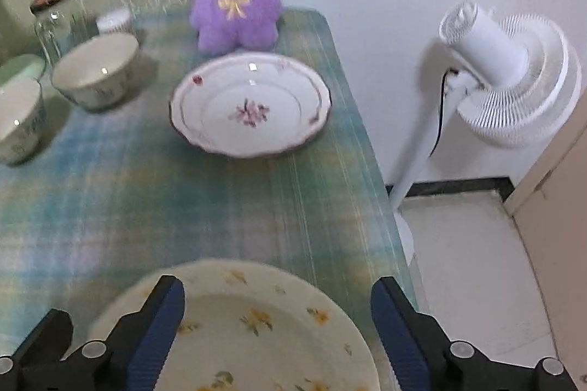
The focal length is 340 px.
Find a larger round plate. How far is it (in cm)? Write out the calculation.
Pixel: (244, 105)
Edge pixels: (170, 105), (330, 105)
Size in pixels = 330 - 170 = 160 px
True size ≈ 17.5 cm
Depth = focal length · true size / size in pixels = 340 · 17.5 / 160 = 37.2 cm
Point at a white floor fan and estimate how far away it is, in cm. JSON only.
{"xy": [514, 88], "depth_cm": 45.8}
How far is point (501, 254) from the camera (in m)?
1.04
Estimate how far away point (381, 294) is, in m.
0.11
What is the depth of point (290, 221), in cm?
30.9
